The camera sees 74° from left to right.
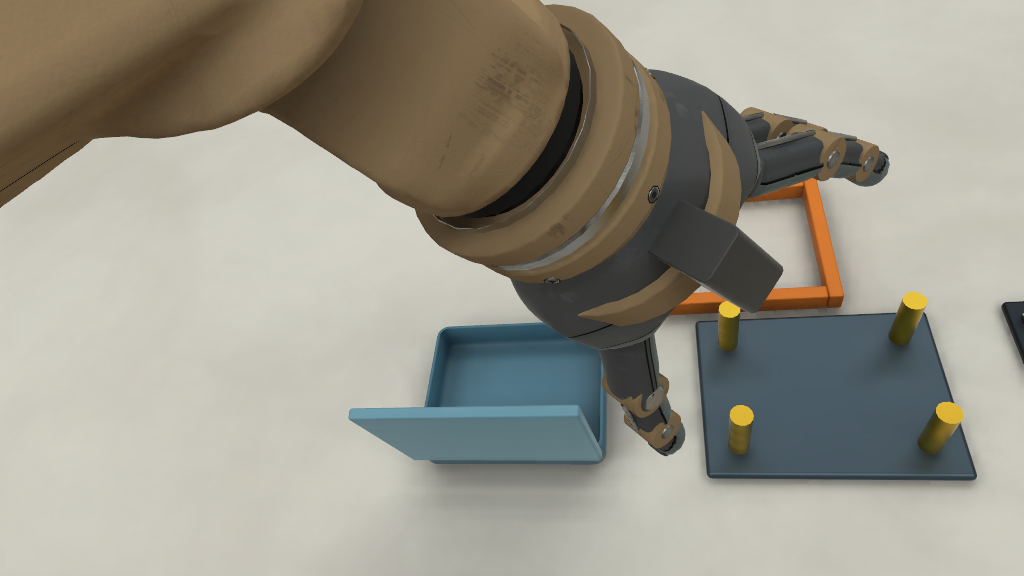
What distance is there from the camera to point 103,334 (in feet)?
2.46

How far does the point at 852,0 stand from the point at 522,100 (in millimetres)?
855

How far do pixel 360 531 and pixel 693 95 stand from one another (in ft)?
1.58

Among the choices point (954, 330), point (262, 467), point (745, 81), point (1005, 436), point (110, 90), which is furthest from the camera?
point (745, 81)

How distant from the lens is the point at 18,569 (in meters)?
0.60

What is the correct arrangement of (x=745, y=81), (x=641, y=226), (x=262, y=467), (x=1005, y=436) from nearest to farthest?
(x=641, y=226) < (x=1005, y=436) < (x=262, y=467) < (x=745, y=81)

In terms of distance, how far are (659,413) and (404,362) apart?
42.2 cm

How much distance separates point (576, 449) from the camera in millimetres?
478

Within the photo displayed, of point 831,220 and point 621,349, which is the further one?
point 831,220

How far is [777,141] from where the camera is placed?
0.20 meters

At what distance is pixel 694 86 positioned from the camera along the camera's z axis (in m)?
0.17

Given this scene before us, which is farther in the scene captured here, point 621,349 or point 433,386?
point 433,386

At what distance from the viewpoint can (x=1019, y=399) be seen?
0.50m

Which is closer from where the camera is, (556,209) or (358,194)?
(556,209)

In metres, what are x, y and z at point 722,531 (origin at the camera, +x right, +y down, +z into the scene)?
(0.151, 0.175, 0.489)

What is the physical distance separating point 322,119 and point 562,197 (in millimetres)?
48

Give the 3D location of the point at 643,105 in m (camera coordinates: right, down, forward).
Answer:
(0.027, -0.038, 0.141)

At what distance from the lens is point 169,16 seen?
74mm

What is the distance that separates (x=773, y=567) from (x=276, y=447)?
42.1 cm

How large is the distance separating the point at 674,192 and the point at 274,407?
22.32 inches

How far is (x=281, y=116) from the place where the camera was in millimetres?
110

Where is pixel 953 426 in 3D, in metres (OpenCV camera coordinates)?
(0.288, 0.090, 0.445)

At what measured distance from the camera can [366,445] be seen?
59.5cm
